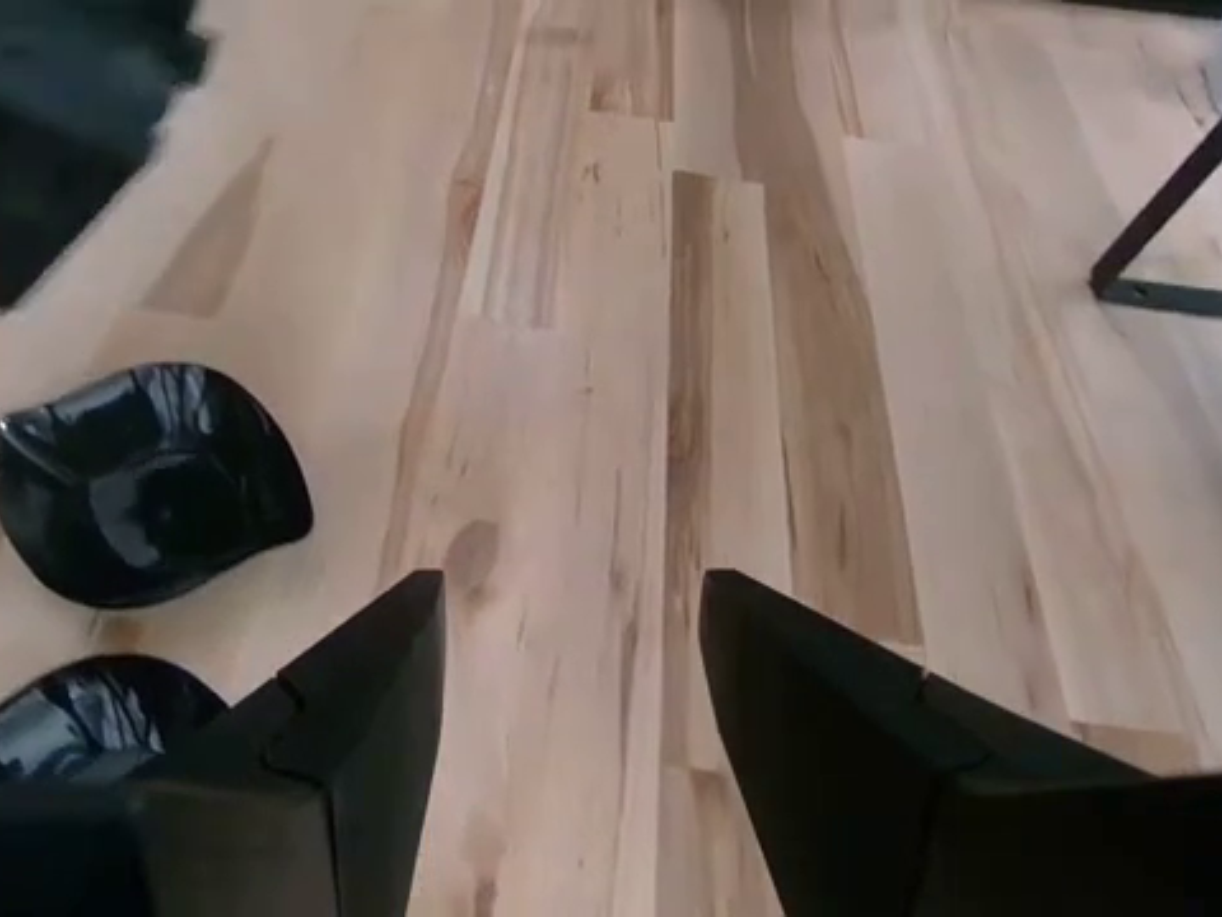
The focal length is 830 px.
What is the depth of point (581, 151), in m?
0.405
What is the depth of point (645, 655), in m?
0.266
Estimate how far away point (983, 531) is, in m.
0.300
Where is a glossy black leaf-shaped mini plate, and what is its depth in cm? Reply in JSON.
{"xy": [143, 469], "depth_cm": 28.1}
